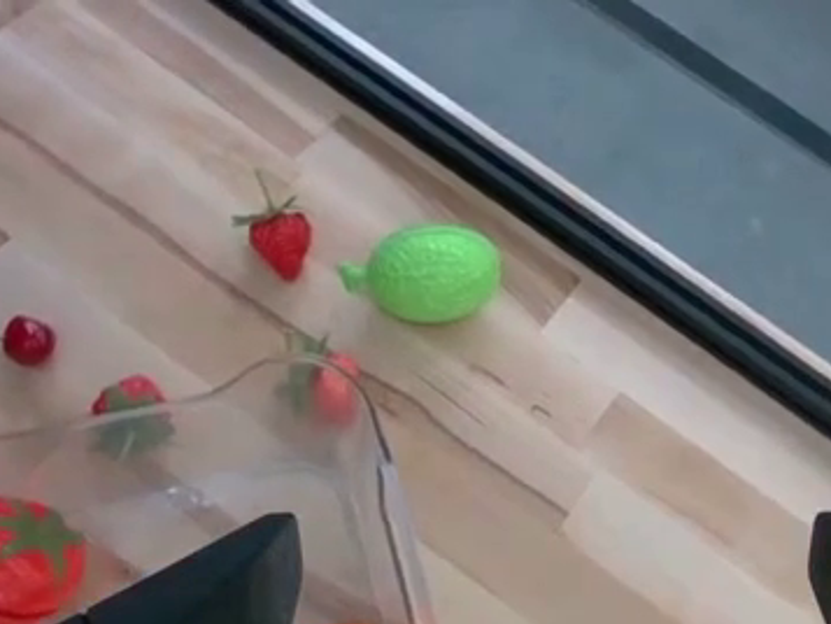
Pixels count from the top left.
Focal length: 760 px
Before approaching the tomato at (x=5, y=550), the arm must first move 20.7 centimeters to the left and 9.6 centimeters down.
Taken left-right from the claw, the red round fruit at (x=26, y=334) is located 23.7 centimeters to the left.
The forward offset of the tomato at (x=5, y=550) from the gripper's fingertips along the approach axis is 16.1 centimeters.
